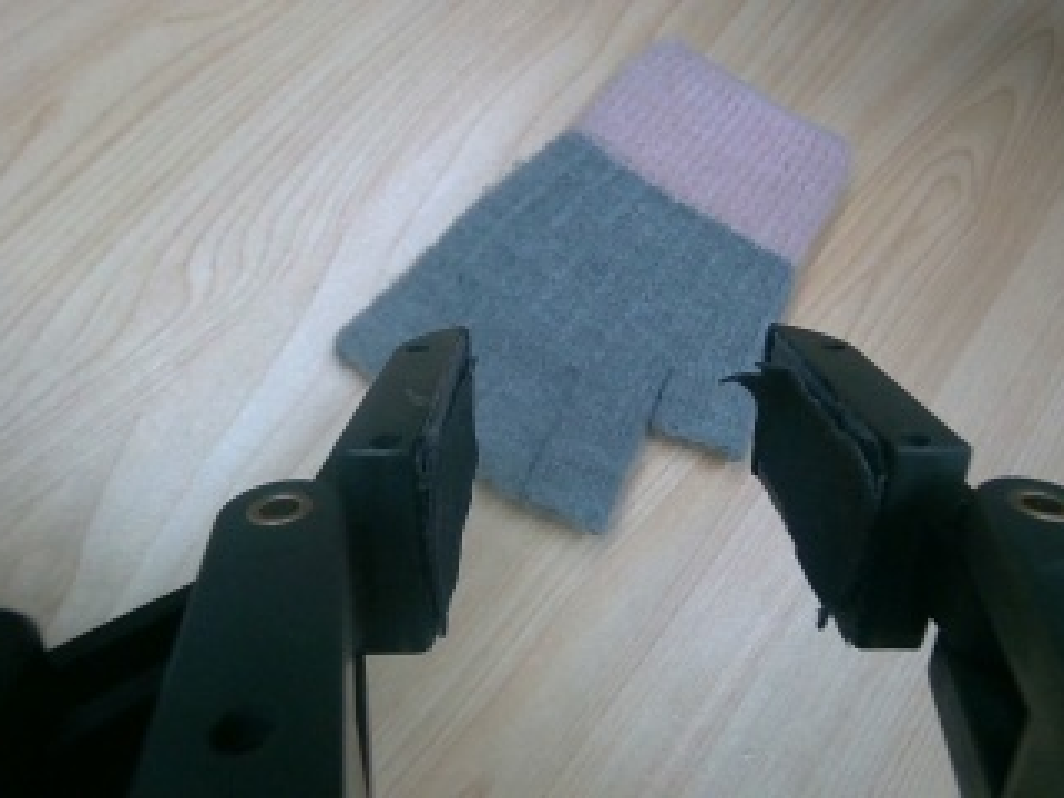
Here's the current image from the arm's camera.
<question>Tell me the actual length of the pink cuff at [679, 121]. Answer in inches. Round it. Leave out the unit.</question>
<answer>3</answer>
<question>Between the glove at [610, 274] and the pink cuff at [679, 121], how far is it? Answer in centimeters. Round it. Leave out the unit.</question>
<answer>7</answer>
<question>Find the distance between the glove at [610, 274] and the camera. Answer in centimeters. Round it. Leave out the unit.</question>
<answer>22</answer>
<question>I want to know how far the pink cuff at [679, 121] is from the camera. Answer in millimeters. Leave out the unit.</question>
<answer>244</answer>
